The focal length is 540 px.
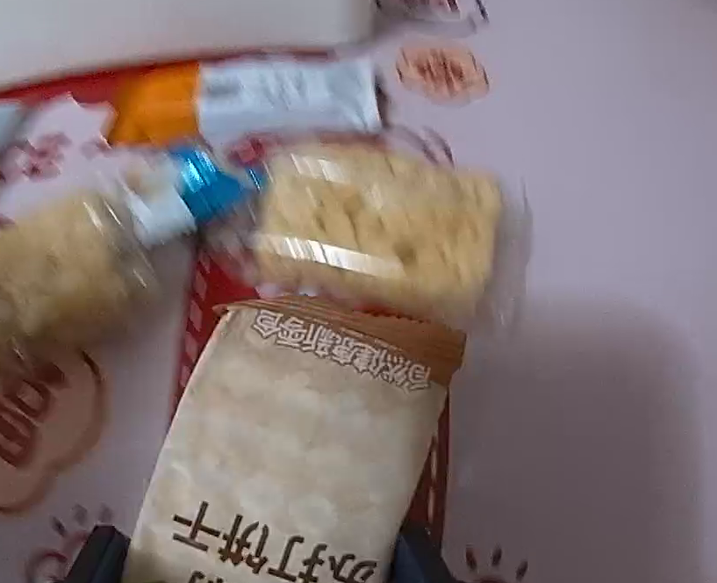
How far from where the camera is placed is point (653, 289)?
21.3 cm

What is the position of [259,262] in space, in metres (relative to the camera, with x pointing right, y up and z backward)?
(-0.035, 0.011, -0.190)

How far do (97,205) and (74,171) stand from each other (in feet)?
0.235

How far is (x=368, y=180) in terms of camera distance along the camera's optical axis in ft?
0.631

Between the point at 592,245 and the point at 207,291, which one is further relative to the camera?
the point at 592,245

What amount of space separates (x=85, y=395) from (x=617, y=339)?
0.680 ft

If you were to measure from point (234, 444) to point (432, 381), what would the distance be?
0.051 meters

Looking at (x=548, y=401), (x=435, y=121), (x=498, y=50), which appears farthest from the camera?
(x=498, y=50)

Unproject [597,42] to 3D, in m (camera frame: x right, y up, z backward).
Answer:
(0.172, 0.179, -0.322)

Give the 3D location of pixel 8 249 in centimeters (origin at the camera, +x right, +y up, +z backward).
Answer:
(-13.3, 2.2, -17.6)

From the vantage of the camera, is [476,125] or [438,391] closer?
[438,391]

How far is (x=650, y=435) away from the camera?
0.585 ft

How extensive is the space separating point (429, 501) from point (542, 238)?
0.400 ft

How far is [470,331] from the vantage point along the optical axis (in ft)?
0.644

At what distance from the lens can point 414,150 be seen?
24.5 cm

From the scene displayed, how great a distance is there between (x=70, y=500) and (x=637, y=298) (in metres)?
0.238

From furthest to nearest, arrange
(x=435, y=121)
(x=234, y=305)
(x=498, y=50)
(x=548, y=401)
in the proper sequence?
(x=498, y=50), (x=435, y=121), (x=548, y=401), (x=234, y=305)

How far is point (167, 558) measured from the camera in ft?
0.318

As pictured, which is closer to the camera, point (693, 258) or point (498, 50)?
point (693, 258)

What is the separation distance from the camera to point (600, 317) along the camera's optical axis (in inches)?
8.01

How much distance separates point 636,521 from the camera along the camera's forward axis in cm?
16.1

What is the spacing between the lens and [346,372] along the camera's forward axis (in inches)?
4.84

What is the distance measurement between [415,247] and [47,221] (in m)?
0.138
